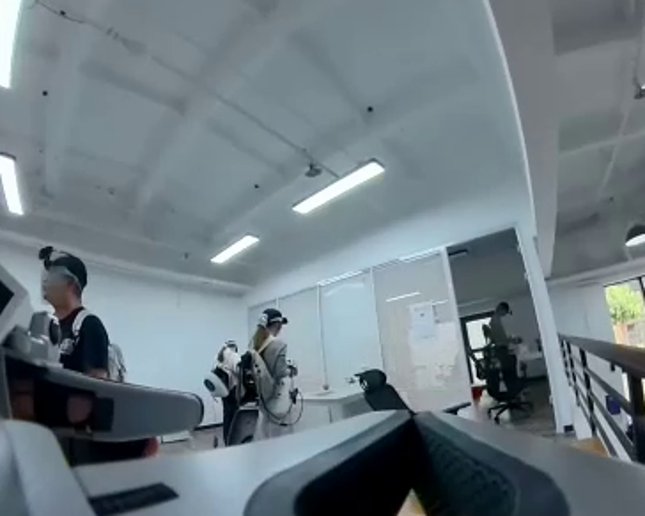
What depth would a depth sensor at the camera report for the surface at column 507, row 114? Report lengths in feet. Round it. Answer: Approximately 8 ft.
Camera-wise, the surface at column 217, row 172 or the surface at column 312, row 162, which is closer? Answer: The surface at column 312, row 162.
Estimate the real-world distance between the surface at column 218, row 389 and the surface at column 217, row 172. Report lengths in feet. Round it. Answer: Approximately 9 ft.
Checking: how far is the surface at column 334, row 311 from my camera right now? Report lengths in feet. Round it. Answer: Approximately 13 ft.
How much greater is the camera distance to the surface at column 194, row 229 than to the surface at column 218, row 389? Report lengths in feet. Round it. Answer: Approximately 5 ft.
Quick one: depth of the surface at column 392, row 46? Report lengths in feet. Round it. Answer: Approximately 7 ft.
